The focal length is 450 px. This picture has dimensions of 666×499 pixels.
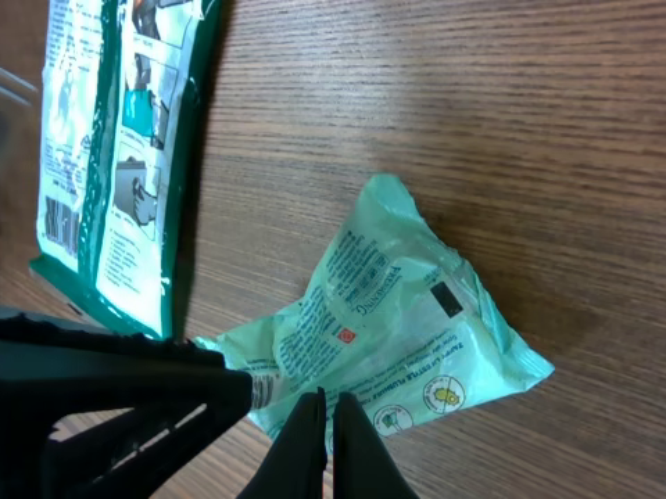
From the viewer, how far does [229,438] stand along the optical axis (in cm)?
24.9

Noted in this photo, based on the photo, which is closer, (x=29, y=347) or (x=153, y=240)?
(x=29, y=347)

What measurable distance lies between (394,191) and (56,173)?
0.237m

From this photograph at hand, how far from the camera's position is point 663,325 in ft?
0.418

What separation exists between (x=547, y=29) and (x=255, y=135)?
0.121 metres

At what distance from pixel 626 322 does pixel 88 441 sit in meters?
0.165

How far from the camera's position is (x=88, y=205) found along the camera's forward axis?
268mm

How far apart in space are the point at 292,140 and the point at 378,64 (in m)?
0.048

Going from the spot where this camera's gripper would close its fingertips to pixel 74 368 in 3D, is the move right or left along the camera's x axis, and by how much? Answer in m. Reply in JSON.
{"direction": "left", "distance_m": 0.061}

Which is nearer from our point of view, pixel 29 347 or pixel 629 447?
pixel 29 347

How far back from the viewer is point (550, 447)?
0.495ft

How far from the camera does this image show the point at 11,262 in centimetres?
37.9

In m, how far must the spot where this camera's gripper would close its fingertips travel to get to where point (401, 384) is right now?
0.052

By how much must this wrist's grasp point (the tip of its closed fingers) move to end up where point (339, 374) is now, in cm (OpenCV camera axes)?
(0.3, 0.8, 5.8)

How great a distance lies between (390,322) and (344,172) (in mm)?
66

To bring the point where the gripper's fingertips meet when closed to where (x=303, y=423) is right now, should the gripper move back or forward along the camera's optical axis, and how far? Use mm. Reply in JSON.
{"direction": "back", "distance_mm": 19}

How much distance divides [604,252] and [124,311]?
0.248m

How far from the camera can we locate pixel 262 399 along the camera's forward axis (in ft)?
0.558

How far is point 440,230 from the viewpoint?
0.160m

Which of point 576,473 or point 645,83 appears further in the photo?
point 576,473

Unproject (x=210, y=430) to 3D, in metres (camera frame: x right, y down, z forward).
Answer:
(-0.039, 0.057, 0.141)

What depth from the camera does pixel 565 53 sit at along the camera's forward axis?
0.427 feet

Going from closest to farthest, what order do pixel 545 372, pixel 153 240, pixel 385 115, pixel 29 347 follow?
pixel 29 347
pixel 545 372
pixel 385 115
pixel 153 240

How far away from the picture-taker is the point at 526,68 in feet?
0.448

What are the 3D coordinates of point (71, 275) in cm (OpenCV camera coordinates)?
(-17.2, 1.7, 29.3)

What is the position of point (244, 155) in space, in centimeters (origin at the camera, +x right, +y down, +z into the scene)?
(-4.1, -4.3, 20.7)

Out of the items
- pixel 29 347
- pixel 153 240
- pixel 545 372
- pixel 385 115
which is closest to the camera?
pixel 29 347
